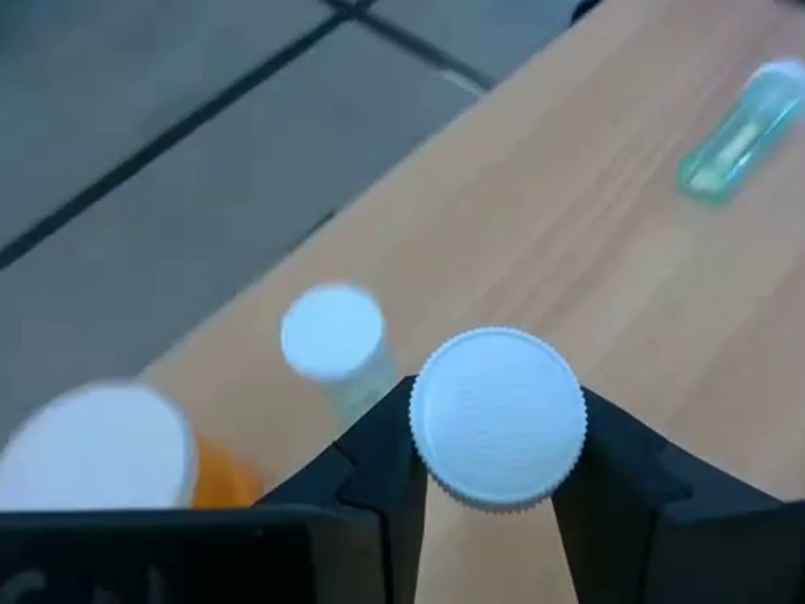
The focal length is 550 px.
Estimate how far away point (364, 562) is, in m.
0.053
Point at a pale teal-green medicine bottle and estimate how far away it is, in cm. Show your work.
Location: (772, 108)
Edge pixels: (729, 113), (771, 153)
Size in pixels = sqrt((771 - 729)^2 + (153 - 113)^2) = 58 px
True size: about 2.5 cm
Distance = focal length * true size / size in pixels = 550 * 2.5 / 58 = 23.7 cm
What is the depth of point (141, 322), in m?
1.345
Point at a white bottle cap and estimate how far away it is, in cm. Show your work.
Location: (332, 319)
Edge pixels: (280, 333), (383, 333)
Size in pixels = 383 - 280 = 103 px
True size: about 2.6 cm
Distance = focal length * true size / size in pixels = 550 * 2.6 / 103 = 13.9 cm
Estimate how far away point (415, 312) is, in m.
0.206
